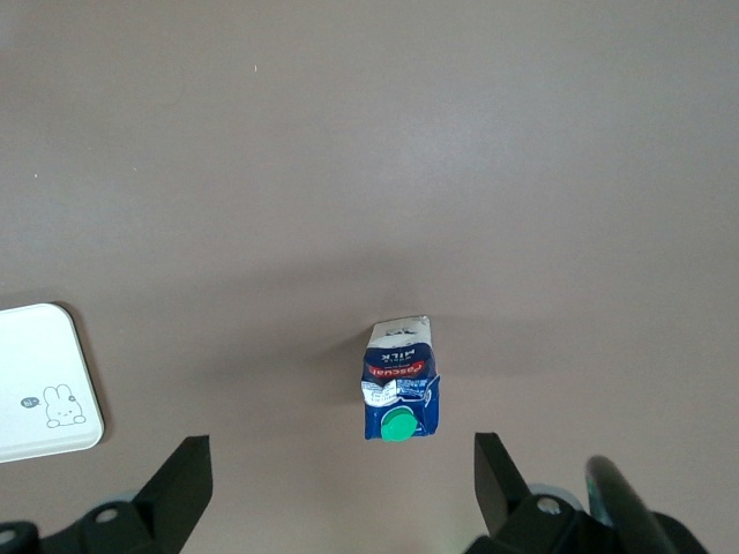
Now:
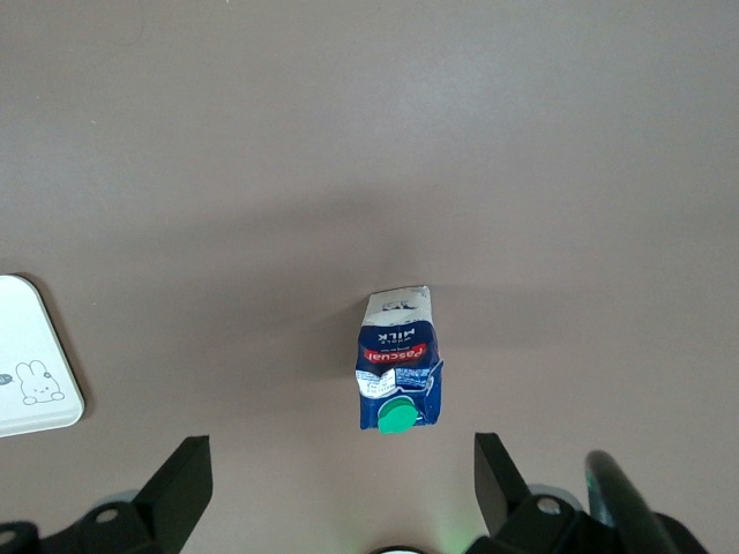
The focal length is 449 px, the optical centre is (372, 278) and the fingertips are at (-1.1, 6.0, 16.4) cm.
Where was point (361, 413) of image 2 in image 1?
[366, 422]
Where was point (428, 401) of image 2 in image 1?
[427, 413]
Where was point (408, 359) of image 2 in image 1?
[408, 374]
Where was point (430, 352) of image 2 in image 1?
[428, 368]
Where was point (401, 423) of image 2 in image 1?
[402, 431]
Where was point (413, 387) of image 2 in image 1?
[412, 397]
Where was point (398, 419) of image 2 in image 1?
[400, 427]
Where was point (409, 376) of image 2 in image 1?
[409, 387]
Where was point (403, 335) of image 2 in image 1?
[404, 355]
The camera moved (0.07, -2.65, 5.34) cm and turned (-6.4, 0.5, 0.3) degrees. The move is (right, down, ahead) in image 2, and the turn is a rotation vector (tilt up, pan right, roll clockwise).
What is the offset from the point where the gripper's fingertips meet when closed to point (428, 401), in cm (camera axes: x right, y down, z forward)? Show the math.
In image 1: (427, 413)
Lens distortion: small
With the camera's turn undone = (427, 413) rotated by (6.4, -0.5, -0.3) degrees = (422, 359)
Shift in y = 359 - 401 = -42 px
Pixels from centre = 359 - 278 = 81 px
Depth = (focal length * move down - pixels from centre * move ahead) / shift = (449 * (-2.65) - 81 * 5.34) / (-42) = (-1189.85 - 432.54) / (-42) = -1622.39 / (-42) = 38.6 cm
Right of the camera = (x - centre x) * depth / focal length = (428 - 372) * 38.6 / 449 = 4.8 cm
Down from the camera = (y - centre y) * depth / focal length = (401 - 278) * 38.6 / 449 = 10.6 cm
From the fingertips = (right, down, depth) - fingertips = (4.8, 10.6, 38.6) - (-1.1, 6.0, 16.4) = (5.9, 4.6, 22.2) cm
Would the fingertips close on that exact spot? no
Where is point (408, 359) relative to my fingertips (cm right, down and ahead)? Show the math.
In image 1: (408, 374)
Lens distortion: small
With the camera's turn undone = (408, 374) rotated by (6.4, -0.5, -0.3) degrees = (404, 322)
Shift in y = 322 - 359 = -37 px
Pixels from centre = 322 - 278 = 44 px
Depth = (focal length * move down - pixels from centre * move ahead) / shift = (449 * (-2.65) - 44 * 5.34) / (-37) = (-1189.85 - 234.96) / (-37) = -1424.81 / (-37) = 38.5 cm
Right of the camera = (x - centre x) * depth / focal length = (408 - 372) * 38.5 / 449 = 3.1 cm
Down from the camera = (y - centre y) * depth / focal length = (359 - 278) * 38.5 / 449 = 6.9 cm
From the fingertips = (right, down, depth) - fingertips = (3.1, 6.9, 38.5) - (-1.1, 6.0, 16.4) = (4.2, 0.9, 22.1) cm
Would the fingertips close on that exact spot? no
